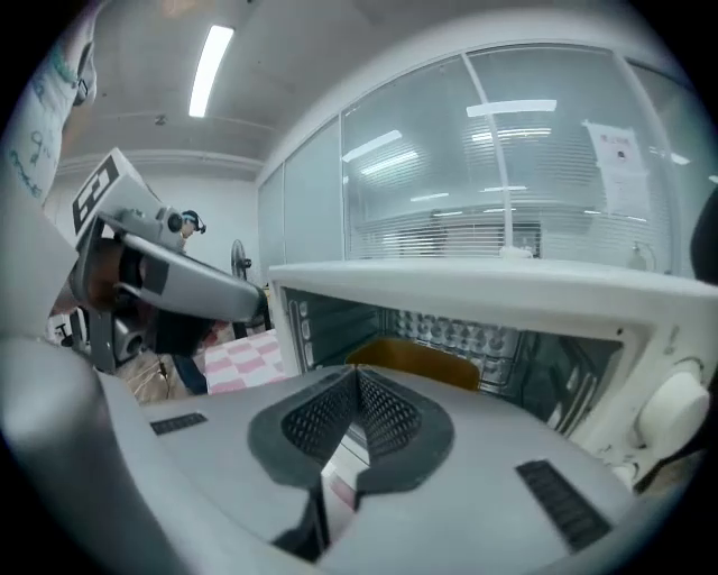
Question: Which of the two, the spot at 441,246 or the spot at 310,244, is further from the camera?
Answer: the spot at 310,244

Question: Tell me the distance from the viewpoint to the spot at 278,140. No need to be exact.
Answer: about 1.9 m

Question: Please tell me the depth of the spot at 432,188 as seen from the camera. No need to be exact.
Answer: about 0.8 m

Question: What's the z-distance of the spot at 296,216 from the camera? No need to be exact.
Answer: about 1.8 m

